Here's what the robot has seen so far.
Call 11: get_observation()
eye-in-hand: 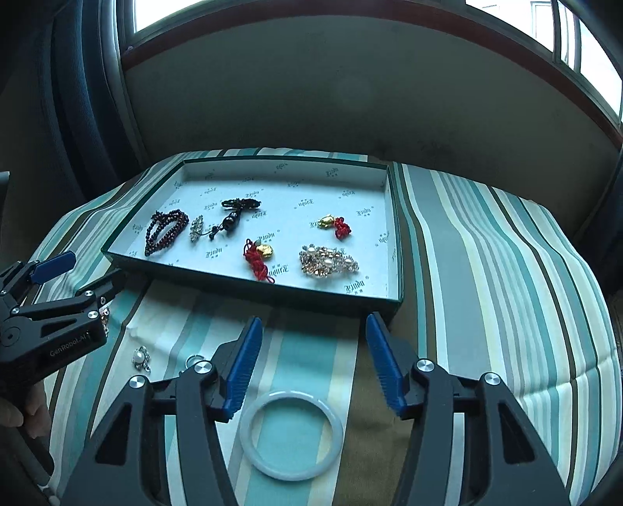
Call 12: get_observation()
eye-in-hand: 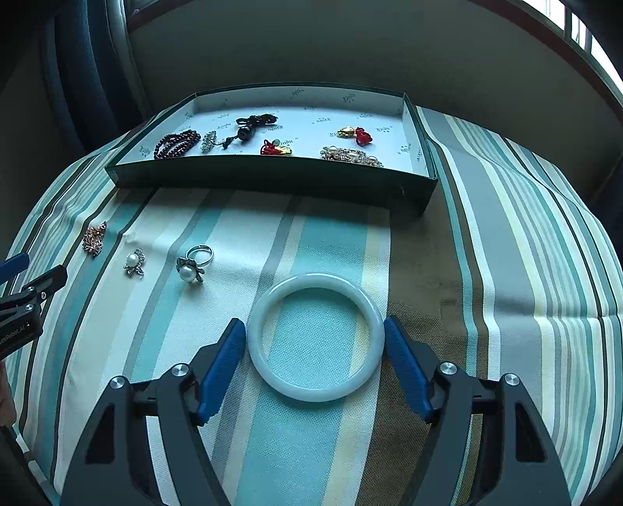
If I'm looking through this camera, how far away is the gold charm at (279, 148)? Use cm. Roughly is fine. 21cm
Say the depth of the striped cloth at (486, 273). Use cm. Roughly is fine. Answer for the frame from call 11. 22cm
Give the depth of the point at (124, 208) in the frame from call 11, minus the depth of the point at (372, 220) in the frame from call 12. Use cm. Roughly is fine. 17cm
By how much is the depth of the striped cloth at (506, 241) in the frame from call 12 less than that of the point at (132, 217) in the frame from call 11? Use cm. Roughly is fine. 10cm
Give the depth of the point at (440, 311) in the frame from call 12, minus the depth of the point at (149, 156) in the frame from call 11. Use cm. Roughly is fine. -61cm
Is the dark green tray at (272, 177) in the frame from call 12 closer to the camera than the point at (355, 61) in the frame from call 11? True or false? true
